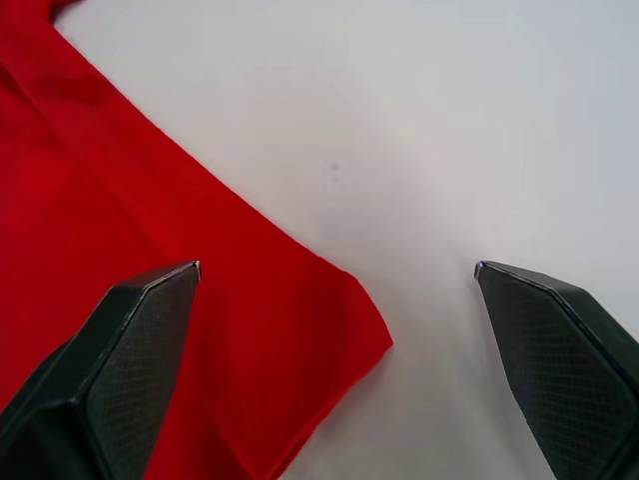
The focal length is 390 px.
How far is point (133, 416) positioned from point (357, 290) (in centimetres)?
6.8

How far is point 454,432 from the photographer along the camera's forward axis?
9.6 cm

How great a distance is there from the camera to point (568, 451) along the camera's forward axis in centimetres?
6.6

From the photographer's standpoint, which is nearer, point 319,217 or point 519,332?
point 519,332

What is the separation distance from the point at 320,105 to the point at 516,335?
0.111 meters

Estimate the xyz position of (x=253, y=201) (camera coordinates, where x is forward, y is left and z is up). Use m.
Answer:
(0.151, 0.026, 0.014)

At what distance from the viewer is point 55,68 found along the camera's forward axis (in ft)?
0.648

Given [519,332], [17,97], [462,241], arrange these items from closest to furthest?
[519,332] < [462,241] < [17,97]

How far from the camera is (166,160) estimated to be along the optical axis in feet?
0.518

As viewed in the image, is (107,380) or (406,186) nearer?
(107,380)

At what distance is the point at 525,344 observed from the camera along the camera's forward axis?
0.259 ft

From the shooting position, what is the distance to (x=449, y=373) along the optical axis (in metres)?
0.102

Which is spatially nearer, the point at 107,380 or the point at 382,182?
the point at 107,380

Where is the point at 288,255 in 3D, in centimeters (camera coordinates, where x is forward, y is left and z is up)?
(12.6, 1.0, -0.6)

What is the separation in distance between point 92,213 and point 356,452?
0.431ft

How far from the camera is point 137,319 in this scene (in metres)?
0.067

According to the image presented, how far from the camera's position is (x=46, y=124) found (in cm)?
18.4

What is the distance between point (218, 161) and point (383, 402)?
11.8 centimetres

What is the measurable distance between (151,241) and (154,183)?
0.027 m

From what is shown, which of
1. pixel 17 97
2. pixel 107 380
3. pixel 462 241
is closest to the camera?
pixel 107 380

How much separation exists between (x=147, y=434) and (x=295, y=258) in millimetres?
67

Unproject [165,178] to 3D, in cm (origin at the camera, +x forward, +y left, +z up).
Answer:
(15.2, 6.0, 2.3)

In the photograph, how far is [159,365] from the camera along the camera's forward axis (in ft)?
0.246
